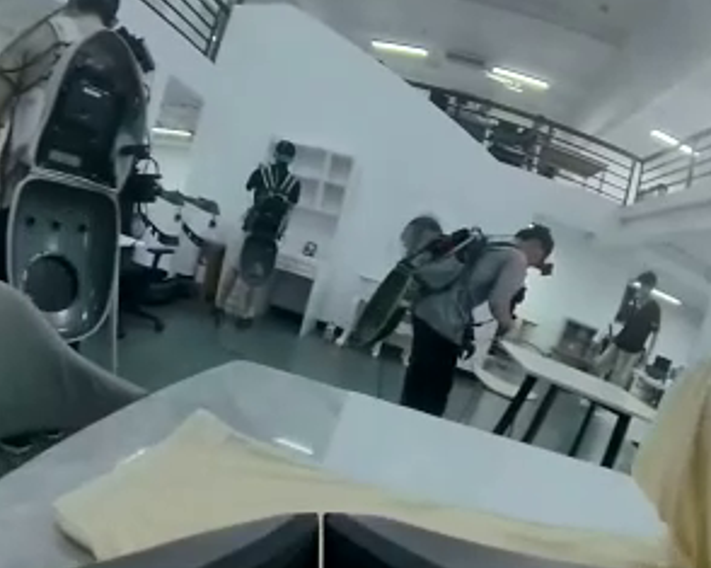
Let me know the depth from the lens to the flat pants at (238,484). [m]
0.274 m
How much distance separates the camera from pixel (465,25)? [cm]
685.0 cm
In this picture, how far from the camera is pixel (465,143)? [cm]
400.4 cm
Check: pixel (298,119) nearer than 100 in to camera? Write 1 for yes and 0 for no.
0
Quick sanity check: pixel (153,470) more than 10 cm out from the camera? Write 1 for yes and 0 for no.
1
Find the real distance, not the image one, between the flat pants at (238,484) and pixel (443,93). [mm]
6701 mm
